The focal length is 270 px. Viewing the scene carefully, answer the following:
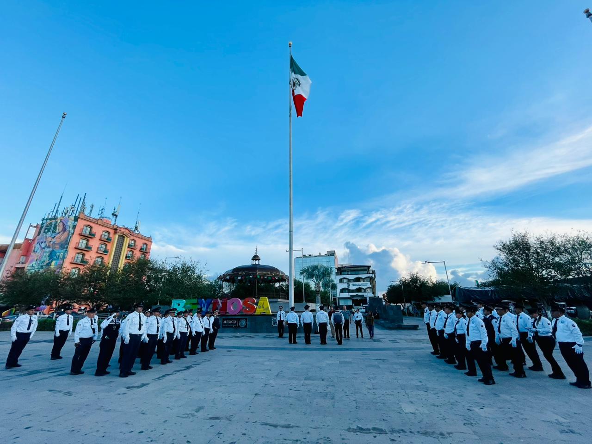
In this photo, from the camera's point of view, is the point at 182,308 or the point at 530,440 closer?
the point at 530,440

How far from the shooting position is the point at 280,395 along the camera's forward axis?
577 centimetres

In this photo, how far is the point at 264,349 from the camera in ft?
40.7

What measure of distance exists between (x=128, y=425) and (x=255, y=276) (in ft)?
82.6

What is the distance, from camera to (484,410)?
496 cm

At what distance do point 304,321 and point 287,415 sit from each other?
9860 mm

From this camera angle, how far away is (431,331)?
36.6 ft

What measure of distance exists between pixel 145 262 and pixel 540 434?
42076mm

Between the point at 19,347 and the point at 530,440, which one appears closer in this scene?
the point at 530,440

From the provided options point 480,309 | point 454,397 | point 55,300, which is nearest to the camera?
point 454,397

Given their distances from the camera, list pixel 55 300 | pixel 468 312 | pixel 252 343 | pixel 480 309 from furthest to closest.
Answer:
pixel 55 300, pixel 252 343, pixel 480 309, pixel 468 312

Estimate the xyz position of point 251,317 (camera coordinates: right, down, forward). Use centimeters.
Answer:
(-342, 729, 2055)

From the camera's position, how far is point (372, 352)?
11.5 meters

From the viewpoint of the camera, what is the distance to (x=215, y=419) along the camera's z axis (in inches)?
178

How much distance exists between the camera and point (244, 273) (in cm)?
2958

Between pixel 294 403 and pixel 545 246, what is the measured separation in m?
30.1

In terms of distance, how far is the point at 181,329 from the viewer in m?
10.6

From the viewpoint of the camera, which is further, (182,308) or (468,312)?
(182,308)

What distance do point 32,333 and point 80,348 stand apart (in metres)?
3.23

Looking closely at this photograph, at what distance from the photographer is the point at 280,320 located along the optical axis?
57.4ft

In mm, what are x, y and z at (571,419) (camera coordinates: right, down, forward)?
(4653, 3340, 4523)

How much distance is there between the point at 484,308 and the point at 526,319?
110 cm

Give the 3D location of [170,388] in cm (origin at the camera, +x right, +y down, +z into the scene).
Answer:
(-298, 395, 634)
